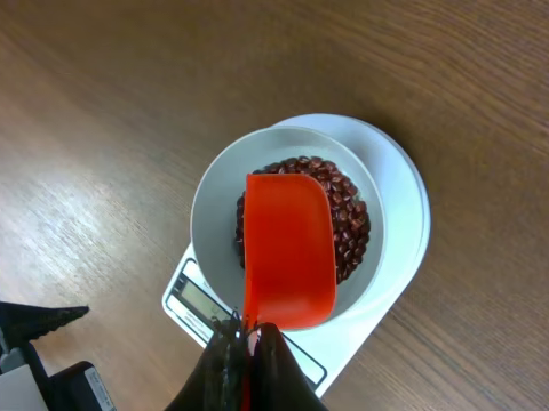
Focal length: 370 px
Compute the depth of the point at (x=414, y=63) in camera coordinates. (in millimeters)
277 mm
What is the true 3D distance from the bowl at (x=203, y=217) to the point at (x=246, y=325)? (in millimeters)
161 mm
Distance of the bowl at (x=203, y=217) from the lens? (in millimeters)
244 mm
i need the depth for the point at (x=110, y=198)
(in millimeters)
368 mm
